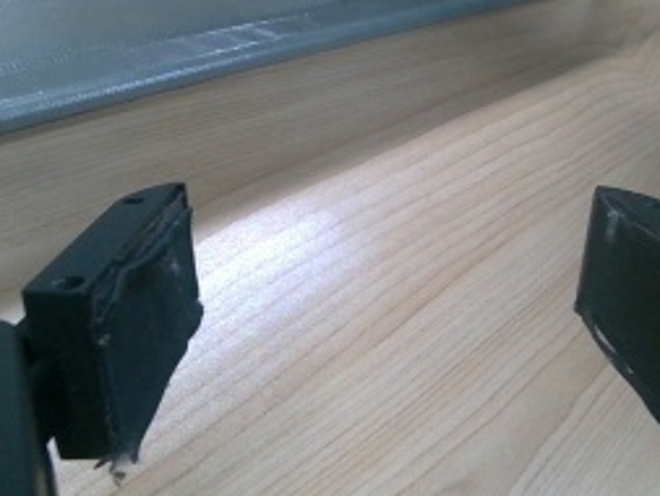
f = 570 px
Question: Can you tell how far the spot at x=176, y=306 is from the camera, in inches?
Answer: 4.0 inches

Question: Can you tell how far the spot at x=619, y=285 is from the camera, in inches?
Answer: 3.7 inches

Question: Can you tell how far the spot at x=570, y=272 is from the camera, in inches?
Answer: 10.1 inches

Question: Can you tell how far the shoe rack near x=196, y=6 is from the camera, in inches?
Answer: 9.8 inches

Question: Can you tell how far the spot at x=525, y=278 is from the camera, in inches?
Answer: 9.6 inches

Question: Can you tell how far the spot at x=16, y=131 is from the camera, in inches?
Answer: 7.5 inches

